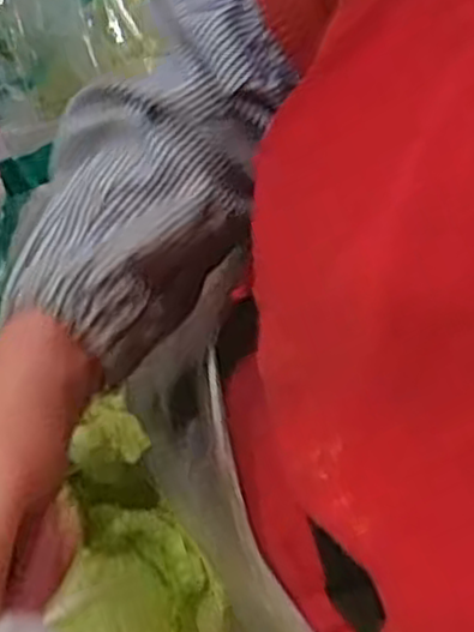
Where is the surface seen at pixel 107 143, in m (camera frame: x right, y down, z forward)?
(-0.059, -0.078, 0.407)

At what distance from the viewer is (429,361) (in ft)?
0.843

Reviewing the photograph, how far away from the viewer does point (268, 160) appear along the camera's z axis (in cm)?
33.1

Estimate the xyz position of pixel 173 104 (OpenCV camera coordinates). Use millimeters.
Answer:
(-28, -94, 399)

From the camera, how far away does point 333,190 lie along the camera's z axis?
0.284m

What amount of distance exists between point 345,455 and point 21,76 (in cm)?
52.1

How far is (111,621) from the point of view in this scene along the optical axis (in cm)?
44.0

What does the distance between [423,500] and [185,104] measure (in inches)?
8.09

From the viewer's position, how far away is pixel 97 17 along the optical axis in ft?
2.339

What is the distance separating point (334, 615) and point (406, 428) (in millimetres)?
138

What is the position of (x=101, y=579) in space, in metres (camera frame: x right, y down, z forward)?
(-0.064, 0.120, 0.445)

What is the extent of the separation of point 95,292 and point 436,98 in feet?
0.566

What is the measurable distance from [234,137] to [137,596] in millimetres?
218

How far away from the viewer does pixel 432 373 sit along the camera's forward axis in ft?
0.843

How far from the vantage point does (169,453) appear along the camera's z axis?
0.469 m

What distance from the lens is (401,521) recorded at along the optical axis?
28.4cm

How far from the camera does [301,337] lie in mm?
313
